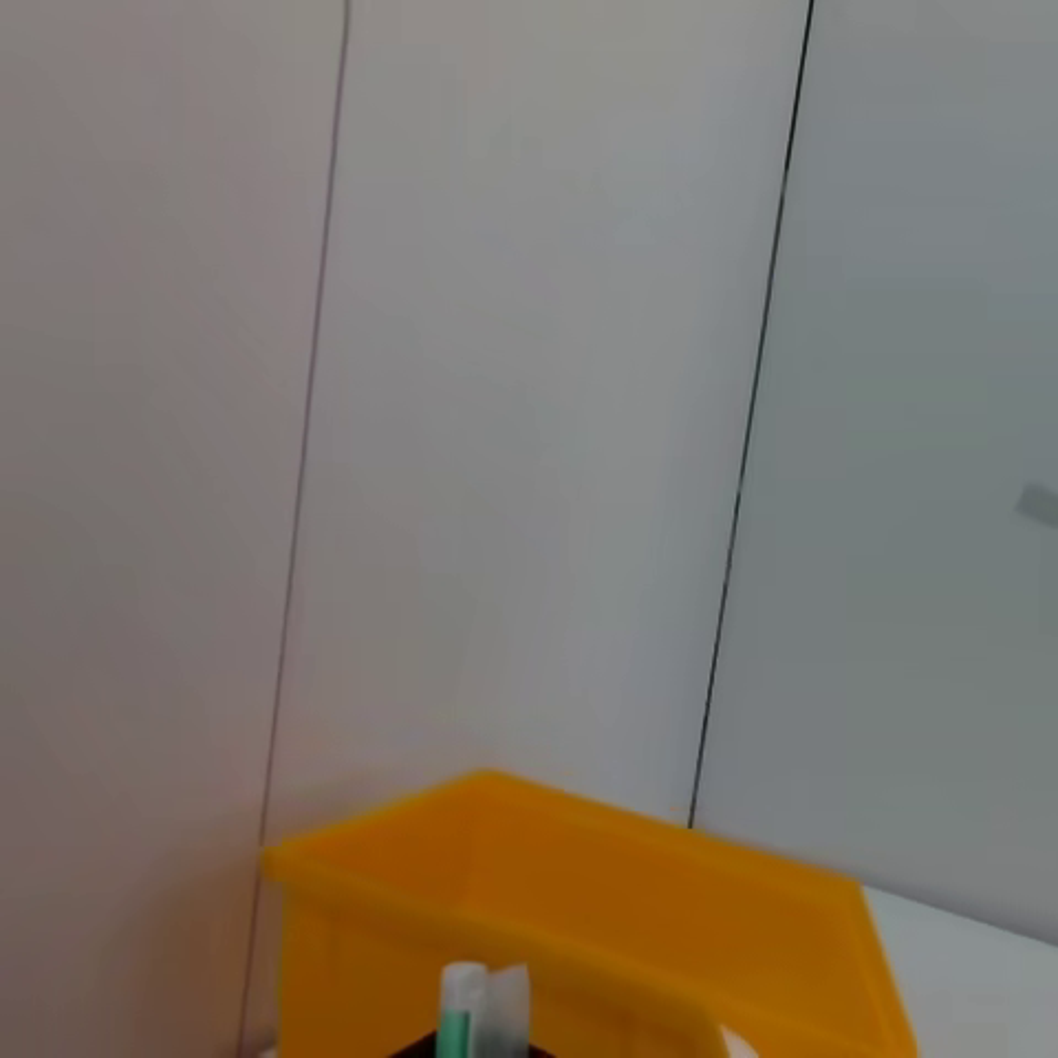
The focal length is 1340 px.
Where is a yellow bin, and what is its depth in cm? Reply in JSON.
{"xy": [576, 904], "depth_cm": 57.3}
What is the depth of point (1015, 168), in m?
0.794
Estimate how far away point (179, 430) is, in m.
0.480
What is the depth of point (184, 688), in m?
0.504
